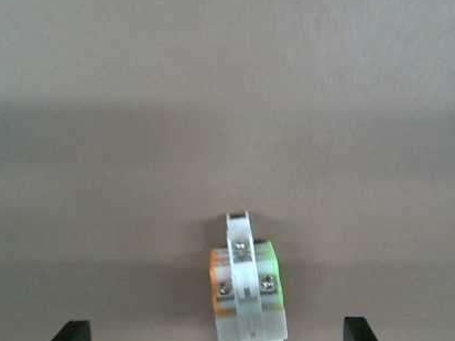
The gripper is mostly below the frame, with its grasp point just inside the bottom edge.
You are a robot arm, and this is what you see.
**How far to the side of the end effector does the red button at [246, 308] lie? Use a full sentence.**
The lateral move that lines the hand up with the red button at [246, 308] is 10 mm to the right.

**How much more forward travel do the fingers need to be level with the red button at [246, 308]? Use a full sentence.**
The gripper's remaining advance to be level with the red button at [246, 308] is 14 mm.

